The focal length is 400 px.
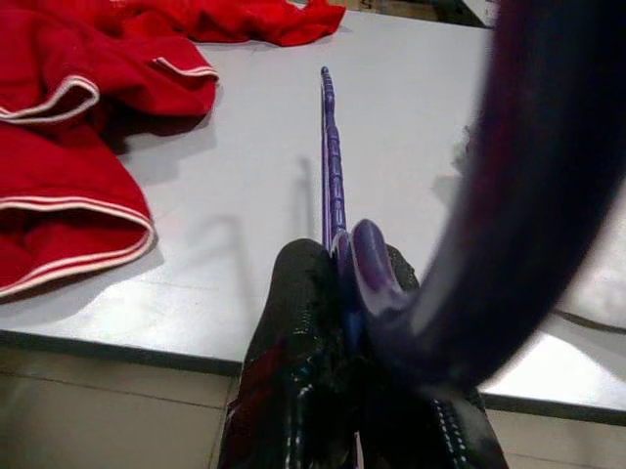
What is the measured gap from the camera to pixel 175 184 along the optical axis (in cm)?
28.4

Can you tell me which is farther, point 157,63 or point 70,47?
point 157,63

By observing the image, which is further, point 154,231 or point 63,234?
point 154,231

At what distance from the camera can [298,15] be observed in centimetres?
54.6

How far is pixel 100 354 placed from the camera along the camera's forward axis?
0.195 metres

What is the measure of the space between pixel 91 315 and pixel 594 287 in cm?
26.7

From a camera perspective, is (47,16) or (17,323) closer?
(17,323)

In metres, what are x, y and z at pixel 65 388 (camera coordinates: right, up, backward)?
(-0.530, -0.335, -0.850)

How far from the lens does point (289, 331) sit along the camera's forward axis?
61mm

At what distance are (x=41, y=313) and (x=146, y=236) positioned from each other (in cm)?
6.5

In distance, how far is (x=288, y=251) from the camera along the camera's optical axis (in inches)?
3.20

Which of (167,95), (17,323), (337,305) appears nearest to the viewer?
(337,305)

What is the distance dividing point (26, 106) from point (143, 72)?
0.085 metres

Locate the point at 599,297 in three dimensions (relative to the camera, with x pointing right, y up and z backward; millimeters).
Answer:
(156, -36, -217)

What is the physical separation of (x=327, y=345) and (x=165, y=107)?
0.292 meters

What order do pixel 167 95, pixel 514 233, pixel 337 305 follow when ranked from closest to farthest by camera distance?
1. pixel 514 233
2. pixel 337 305
3. pixel 167 95

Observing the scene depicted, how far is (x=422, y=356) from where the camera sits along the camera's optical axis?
0.198ft

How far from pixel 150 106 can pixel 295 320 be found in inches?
11.14

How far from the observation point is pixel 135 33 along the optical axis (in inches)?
17.53

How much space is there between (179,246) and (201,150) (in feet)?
0.345

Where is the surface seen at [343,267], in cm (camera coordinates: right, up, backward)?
(0.6, -0.7, -7.9)

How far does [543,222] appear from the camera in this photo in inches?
1.81

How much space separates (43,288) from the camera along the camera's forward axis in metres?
0.208
